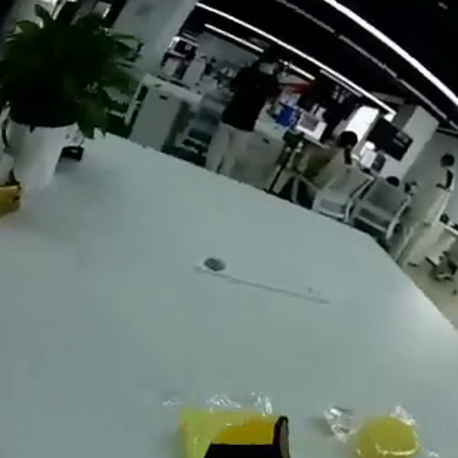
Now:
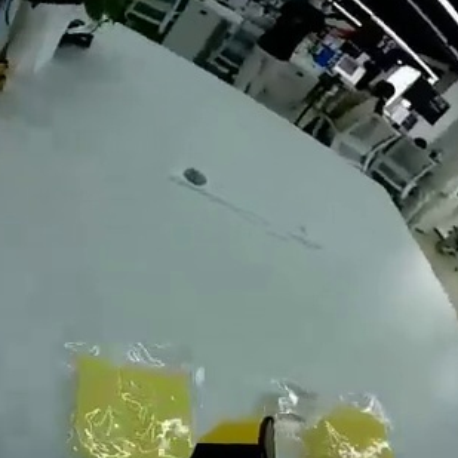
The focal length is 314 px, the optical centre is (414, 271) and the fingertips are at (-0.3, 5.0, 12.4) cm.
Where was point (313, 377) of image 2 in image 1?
[348, 399]
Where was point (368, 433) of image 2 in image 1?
[399, 433]
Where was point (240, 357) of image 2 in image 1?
[293, 392]
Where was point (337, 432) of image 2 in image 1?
[374, 435]
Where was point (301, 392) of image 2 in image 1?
[343, 410]
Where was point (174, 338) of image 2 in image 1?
[241, 386]
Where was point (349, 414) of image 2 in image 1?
[380, 420]
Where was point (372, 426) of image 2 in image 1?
[401, 427]
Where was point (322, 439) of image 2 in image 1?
[364, 442]
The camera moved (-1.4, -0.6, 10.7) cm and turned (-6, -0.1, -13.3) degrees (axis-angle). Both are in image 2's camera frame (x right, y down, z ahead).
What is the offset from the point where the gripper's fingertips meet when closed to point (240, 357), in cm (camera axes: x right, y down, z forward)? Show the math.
Same point in image 1: (293, 392)
Lens distortion: too large to triangulate
Estimated depth ≈ 26.2 cm
Right of the camera ≈ -16.7 cm
Down from the camera ≈ 8.3 cm
Offset = (right, down, depth) - fingertips = (-16.7, 8.3, 26.2) - (-0.3, 5.0, 12.4) = (-16.4, 3.3, 13.8) cm
Between the fingers? no
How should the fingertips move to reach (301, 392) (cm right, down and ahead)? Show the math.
Same point in image 1: (343, 410)
Lens distortion: large, but it has little effect on this depth
With the camera's turn undone = (343, 410) rotated by (6, 0.1, 13.3) degrees = (321, 354)
Shift in y = 354 - 392 = -38 px
Pixels from centre = 354 - 271 = 83 px
Depth = (focal length · move down - pixels from centre · move ahead) / shift = (314 · (-0.6) - 83 · 10.7) / (-38) = (-188.4 - 888.1) / (-38) = -1076.5 / (-38) = 28.3 cm
Right of the camera ≈ -11.2 cm
Down from the camera ≈ 12.2 cm
Offset = (right, down, depth) - fingertips = (-11.2, 12.2, 28.3) - (-0.3, 5.0, 12.4) = (-10.9, 7.2, 15.9) cm
Between the fingers? no
